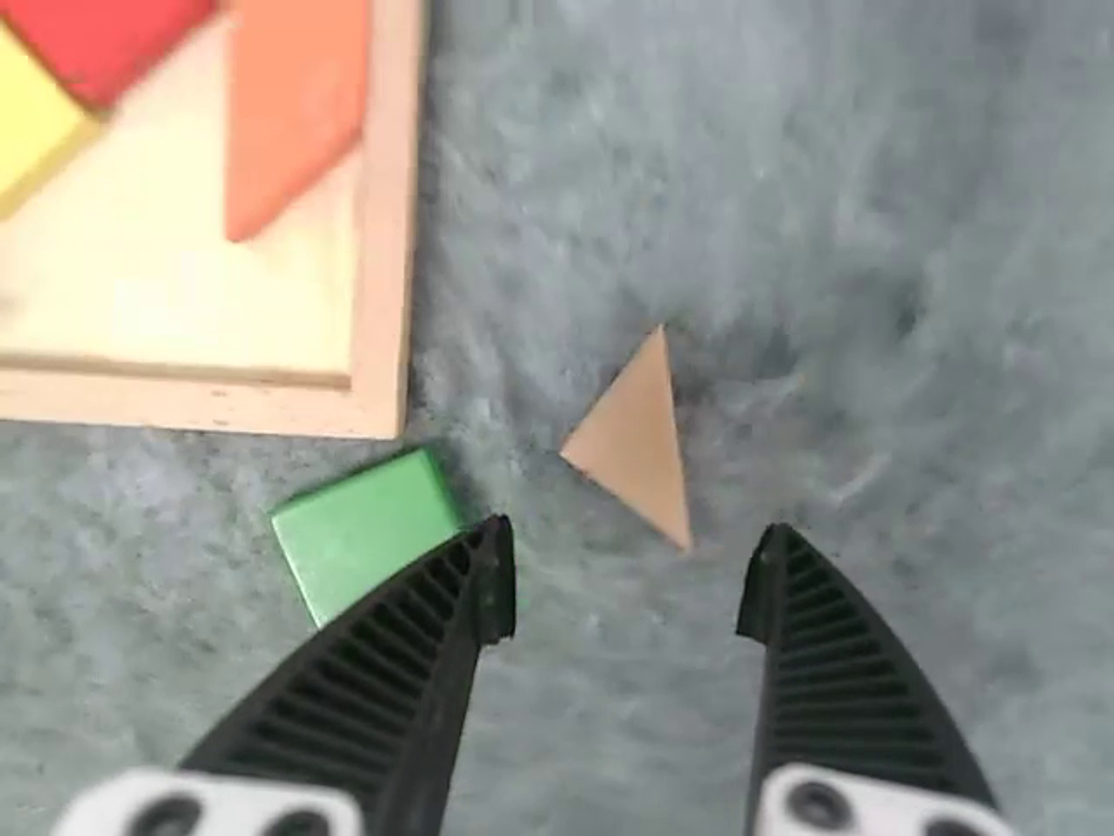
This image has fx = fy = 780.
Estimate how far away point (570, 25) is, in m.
0.16
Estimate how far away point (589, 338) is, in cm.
16.9
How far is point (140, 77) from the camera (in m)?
0.15
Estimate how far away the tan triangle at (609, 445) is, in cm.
16.1
